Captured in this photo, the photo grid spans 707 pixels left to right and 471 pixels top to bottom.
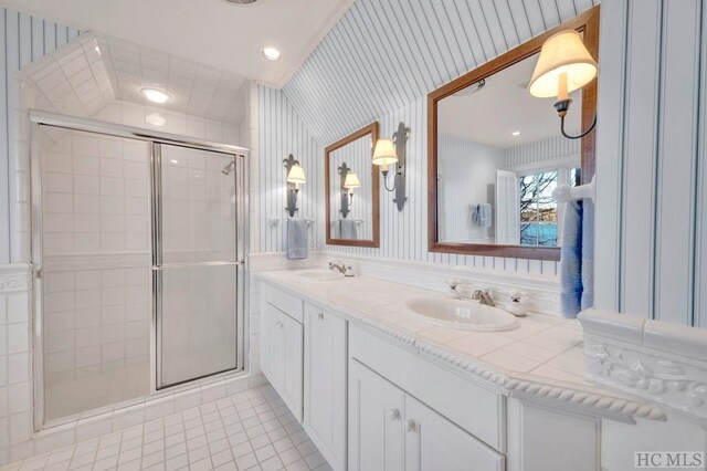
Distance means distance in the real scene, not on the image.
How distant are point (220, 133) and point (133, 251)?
1.36m

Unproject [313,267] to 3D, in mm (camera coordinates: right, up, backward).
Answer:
(-360, -281, -2475)

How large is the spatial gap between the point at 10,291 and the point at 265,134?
1756 millimetres

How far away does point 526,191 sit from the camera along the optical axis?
1155mm

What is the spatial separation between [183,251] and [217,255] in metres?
0.23

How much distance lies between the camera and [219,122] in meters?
2.79

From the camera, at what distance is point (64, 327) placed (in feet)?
7.23

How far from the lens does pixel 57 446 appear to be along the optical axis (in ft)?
5.19

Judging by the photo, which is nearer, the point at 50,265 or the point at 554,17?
the point at 554,17

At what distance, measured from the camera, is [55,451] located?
1.57m

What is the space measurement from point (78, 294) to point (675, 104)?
3404 mm

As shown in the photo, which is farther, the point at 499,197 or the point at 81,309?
the point at 81,309

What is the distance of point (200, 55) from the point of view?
72.6 inches

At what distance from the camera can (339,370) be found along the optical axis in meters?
1.20

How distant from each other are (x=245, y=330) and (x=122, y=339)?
1176 millimetres

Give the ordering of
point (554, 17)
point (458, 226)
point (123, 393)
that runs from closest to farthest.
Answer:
point (554, 17)
point (458, 226)
point (123, 393)

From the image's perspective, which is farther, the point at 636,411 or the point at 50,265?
the point at 50,265

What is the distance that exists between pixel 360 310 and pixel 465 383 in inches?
19.3

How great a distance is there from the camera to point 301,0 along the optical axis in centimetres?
142

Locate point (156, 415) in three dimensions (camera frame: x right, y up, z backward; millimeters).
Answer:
(-1320, -1202, -1857)

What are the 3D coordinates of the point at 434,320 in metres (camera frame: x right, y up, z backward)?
(0.27, -0.29, -0.94)

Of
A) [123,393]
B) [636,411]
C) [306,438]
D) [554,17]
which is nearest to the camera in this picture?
[636,411]

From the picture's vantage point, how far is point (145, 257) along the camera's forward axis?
252 centimetres
